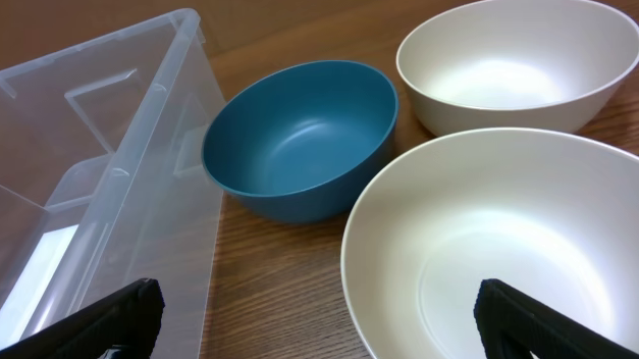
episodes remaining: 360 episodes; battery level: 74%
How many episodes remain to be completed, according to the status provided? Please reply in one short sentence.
There are 360 episodes remaining.
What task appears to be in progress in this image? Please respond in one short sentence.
The gripper appears to be handling or sorting bowls beside a plastic bin.
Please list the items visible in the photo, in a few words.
Bowls, a clear plastic bin, gripper fingers, wooden surface
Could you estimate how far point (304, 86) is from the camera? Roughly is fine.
Roughly 33 centimetres.
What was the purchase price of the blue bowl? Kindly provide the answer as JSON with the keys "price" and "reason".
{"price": null, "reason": "The purchase price cannot be determined from the photo."}
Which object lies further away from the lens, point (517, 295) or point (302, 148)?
Point (302, 148).
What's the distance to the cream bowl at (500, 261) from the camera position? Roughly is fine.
Roughly 21 centimetres.
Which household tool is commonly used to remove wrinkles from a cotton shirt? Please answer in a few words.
A clothes iron
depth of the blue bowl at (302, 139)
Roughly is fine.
Roughly 34 centimetres.
